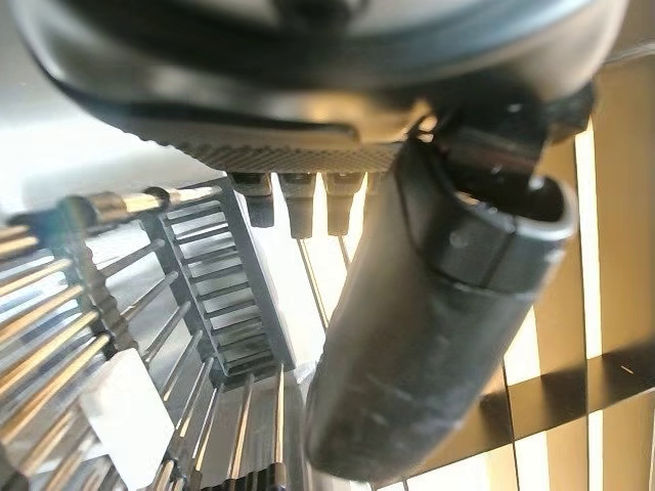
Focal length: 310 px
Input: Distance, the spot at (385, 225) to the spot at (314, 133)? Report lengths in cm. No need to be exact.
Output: 3
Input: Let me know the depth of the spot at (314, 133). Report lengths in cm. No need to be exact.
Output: 6
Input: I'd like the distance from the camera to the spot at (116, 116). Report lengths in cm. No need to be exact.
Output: 6
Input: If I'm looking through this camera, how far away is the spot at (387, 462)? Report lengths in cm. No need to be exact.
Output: 6
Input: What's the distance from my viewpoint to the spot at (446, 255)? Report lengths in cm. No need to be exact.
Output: 4
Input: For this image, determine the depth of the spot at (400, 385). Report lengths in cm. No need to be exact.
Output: 5
